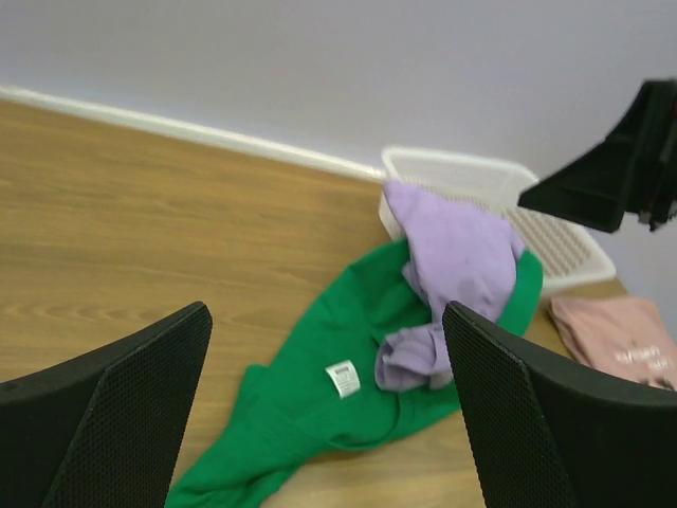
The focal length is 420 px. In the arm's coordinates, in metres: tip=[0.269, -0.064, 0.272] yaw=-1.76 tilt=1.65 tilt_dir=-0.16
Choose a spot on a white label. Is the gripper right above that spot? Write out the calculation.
White label: pixel (342, 373)
Spot straight below the gripper: (218, 483)
Offset right in the picture ~ 0.102 m
Offset up in the picture ~ 0.113 m
Picture right, in the arm's axes = (cos(yaw), sin(yaw)) = (cos(-1.76), sin(-1.76)) = (-0.188, -0.982)
Picture up, in the arm's axes = (-sin(yaw), cos(yaw)) = (0.982, -0.188)
Move = offset right * picture right + offset up * picture up = 0.102 * (-0.188, -0.982) + 0.113 * (0.982, -0.188) = (0.092, -0.121) m
Target = tip + move = (0.269, -0.064) + (0.092, -0.121) = (0.361, -0.185) m
Distance to move = sqrt(0.092**2 + (-0.121)**2) = 0.152 m
Lined up (within 0.02 m)? 0.152 >= 0.02, so no
